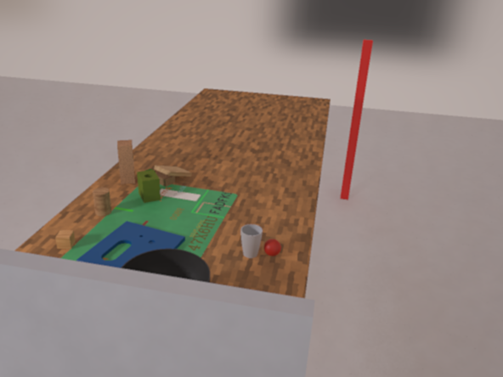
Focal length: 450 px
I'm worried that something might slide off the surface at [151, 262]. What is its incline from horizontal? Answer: Roughly 82°
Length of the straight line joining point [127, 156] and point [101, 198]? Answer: Roughly 20 cm
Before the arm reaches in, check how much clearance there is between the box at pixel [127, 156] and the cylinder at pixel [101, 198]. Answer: Roughly 15 cm
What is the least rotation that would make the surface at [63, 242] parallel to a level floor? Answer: Roughly 89°
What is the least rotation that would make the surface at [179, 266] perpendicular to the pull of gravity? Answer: Roughly 77°
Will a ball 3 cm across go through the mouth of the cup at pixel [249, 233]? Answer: Yes
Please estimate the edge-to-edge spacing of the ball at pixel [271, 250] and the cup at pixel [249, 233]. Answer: Roughly 1 cm
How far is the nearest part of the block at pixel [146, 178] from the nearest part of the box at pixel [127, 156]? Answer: Roughly 7 cm
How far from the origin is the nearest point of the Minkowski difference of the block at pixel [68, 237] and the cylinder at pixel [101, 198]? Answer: Roughly 12 cm
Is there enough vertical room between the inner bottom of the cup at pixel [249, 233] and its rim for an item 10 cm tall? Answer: No
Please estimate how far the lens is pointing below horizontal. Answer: Roughly 27°
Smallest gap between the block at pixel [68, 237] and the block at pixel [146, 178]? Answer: Roughly 23 cm
